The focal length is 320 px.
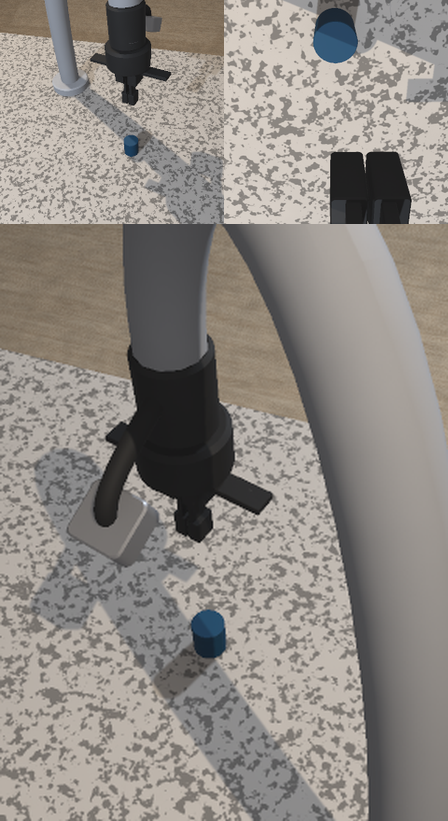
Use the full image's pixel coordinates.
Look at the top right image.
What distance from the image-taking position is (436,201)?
0.327 meters

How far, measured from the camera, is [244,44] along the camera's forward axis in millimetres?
237

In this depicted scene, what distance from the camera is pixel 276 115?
0.271 m

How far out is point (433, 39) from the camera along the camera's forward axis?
237mm

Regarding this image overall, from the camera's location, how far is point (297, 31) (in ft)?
0.762

